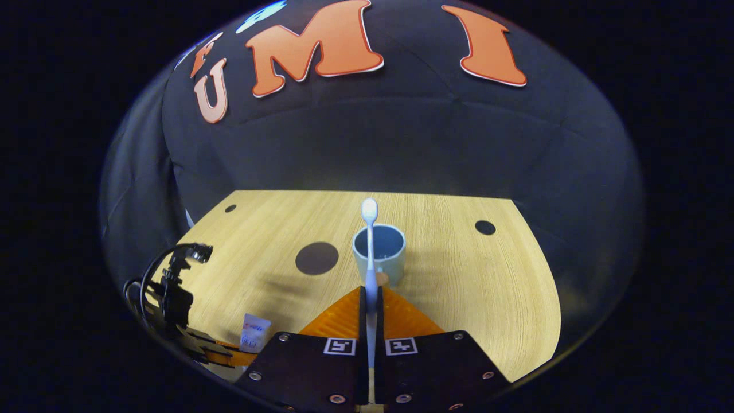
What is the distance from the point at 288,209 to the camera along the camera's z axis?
0.50 meters

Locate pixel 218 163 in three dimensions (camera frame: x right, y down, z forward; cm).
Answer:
(-61.4, -22.1, 53.7)

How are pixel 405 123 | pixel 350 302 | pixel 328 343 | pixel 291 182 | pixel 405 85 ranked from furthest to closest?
pixel 291 182 > pixel 405 123 > pixel 405 85 > pixel 350 302 > pixel 328 343

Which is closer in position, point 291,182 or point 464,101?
point 464,101

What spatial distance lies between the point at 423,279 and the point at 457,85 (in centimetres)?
41.6

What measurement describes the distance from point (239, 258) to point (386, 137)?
0.47 meters

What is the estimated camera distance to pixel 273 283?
29.3 cm

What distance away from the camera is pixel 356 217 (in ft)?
1.46

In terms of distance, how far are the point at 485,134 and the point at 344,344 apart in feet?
1.46

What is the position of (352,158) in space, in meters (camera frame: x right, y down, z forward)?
(-0.039, -0.152, 0.442)

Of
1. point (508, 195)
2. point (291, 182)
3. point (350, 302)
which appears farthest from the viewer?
point (291, 182)

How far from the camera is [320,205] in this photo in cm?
50.5

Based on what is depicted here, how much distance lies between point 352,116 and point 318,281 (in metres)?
0.39

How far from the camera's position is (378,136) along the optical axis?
380 mm

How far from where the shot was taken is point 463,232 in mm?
363

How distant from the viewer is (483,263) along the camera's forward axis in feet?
0.94

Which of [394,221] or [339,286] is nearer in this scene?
[339,286]

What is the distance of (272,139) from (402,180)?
387 mm

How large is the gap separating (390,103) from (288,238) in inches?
16.01

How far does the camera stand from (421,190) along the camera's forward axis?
480 mm

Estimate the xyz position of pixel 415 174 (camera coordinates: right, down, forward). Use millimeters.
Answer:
(118, -105, 444)

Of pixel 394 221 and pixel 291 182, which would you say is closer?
pixel 394 221

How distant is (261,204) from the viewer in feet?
1.76
